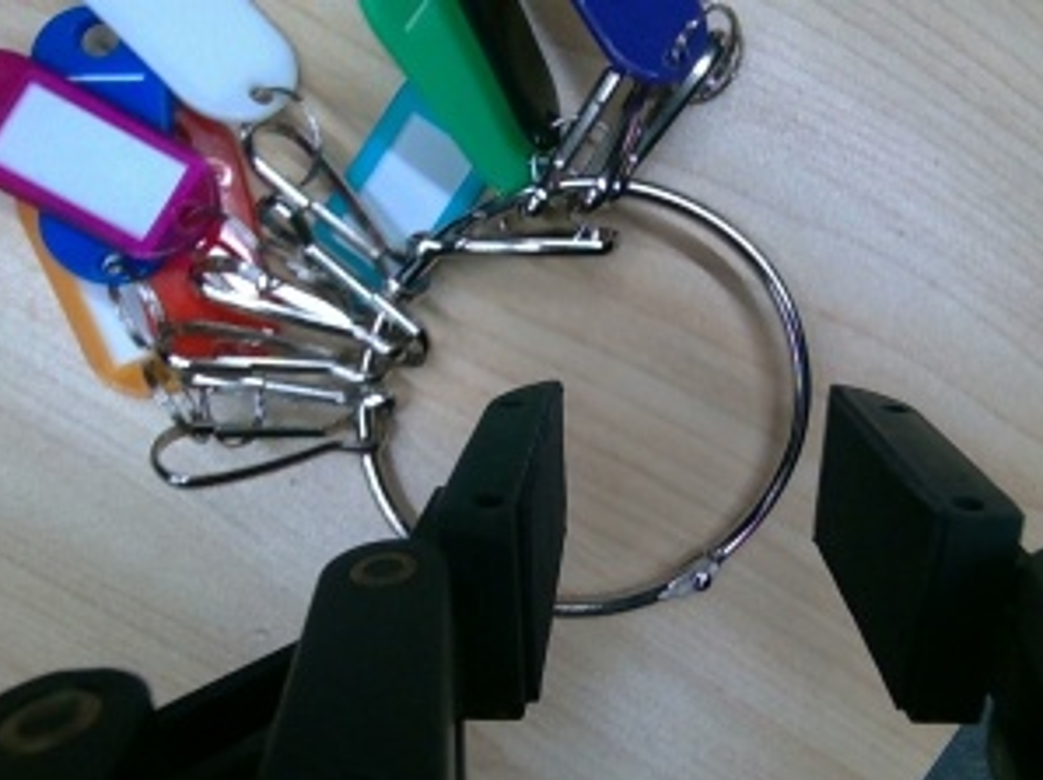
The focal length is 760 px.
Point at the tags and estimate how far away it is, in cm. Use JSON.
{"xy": [64, 148], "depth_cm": 12.5}
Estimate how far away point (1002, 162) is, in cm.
15.7
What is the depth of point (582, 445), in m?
0.15
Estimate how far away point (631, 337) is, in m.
0.15
